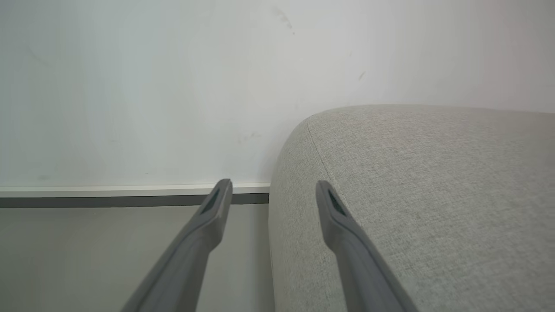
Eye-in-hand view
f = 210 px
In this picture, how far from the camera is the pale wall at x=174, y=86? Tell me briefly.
Looks like 38.3 cm.
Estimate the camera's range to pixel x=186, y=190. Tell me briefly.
Approximately 52.1 cm.
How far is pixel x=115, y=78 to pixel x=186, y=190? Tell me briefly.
Roughly 26.9 cm in a straight line.
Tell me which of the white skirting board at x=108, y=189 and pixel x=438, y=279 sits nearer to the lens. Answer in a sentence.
The closer one is pixel x=438, y=279.
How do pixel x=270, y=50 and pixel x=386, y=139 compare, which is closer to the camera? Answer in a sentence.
Pixel x=386, y=139 is nearer.
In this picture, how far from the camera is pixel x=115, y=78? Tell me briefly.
36.4 cm.
